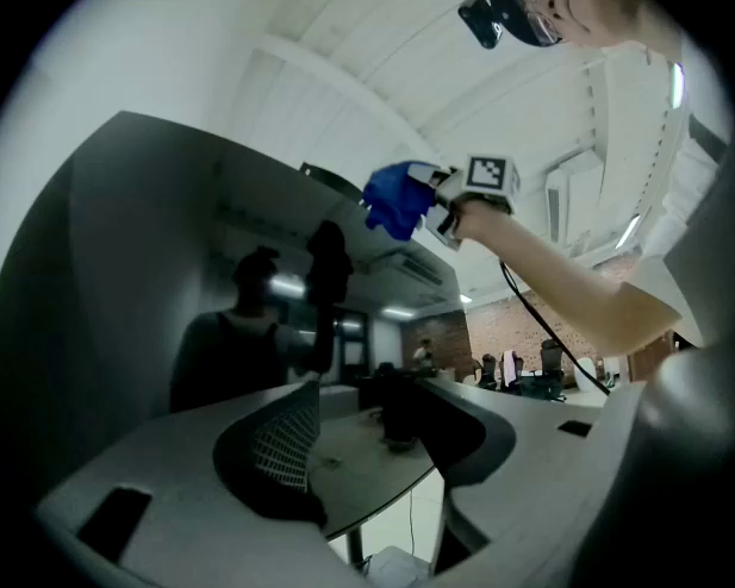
Prompt: Where in the image do you see any cloth, and how far from the camera (in centimetres)? Answer in JSON.
Response: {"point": [398, 201], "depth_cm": 28.8}

Prompt: how far is point 334,147 from point 328,156 in real life
Give it in centimetres. Answer in JSON.
Response: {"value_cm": 10.6}

